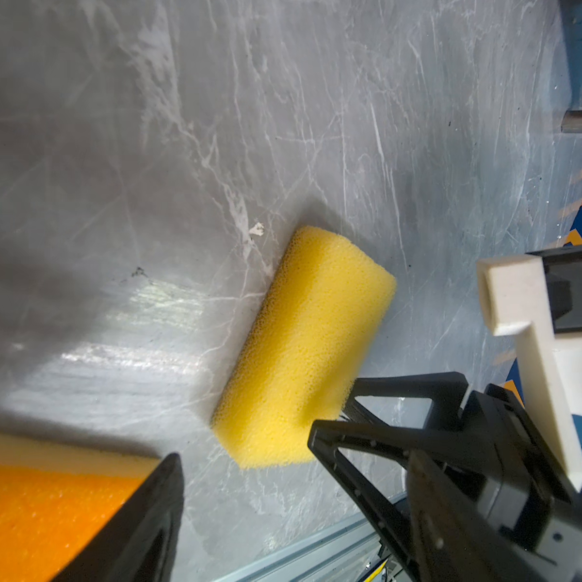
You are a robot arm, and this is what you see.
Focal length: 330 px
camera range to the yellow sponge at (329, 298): 15.8 centimetres.
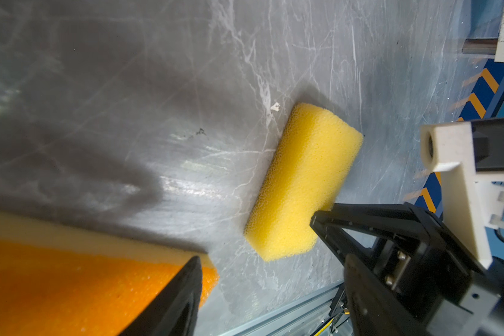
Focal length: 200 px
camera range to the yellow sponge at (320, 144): 14.4 centimetres.
